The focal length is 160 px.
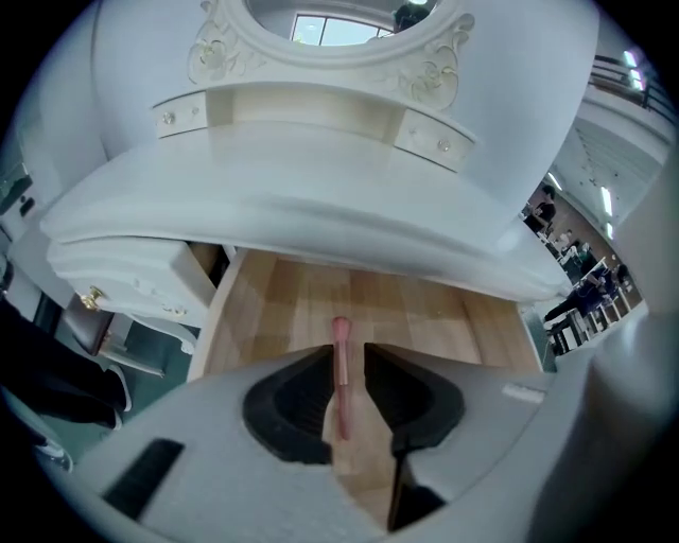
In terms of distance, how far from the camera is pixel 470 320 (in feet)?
0.70

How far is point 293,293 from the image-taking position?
0.612 feet

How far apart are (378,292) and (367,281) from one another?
0.02 metres

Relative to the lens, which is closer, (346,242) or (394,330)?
(346,242)

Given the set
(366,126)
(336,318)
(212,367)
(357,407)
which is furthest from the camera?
(366,126)

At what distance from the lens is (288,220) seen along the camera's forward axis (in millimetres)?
75

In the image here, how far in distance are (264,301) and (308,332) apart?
0.06 m

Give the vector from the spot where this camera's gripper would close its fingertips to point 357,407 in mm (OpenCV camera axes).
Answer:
(5, 74, 13)

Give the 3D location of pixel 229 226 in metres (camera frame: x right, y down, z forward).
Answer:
(-0.059, -0.024, 0.071)

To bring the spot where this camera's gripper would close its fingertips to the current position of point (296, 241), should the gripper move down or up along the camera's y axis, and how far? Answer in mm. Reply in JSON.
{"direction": "up", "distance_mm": 69}

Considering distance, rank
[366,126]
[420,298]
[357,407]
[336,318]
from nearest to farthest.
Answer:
1. [357,407]
2. [336,318]
3. [420,298]
4. [366,126]

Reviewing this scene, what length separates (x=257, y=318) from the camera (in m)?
0.15

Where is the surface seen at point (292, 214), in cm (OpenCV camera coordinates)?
(-2.6, -2.9, 7.7)

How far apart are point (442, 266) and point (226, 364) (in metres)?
0.15

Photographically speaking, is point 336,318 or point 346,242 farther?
point 336,318

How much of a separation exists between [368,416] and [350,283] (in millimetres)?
154

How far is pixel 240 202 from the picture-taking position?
7.4 cm

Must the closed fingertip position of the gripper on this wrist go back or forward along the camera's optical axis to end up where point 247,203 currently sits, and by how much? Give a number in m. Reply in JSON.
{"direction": "back", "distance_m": 0.035}

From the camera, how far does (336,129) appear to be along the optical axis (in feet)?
0.90

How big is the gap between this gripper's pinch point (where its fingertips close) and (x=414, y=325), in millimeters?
120

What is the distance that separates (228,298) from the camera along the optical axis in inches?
3.64

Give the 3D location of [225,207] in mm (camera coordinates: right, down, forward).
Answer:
(-63, -35, 71)

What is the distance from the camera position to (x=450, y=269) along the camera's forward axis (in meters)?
0.09

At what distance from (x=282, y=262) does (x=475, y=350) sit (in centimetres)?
30.8

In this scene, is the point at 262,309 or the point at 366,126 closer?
the point at 262,309

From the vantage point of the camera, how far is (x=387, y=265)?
8.6 centimetres

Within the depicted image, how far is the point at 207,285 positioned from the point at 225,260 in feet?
0.15
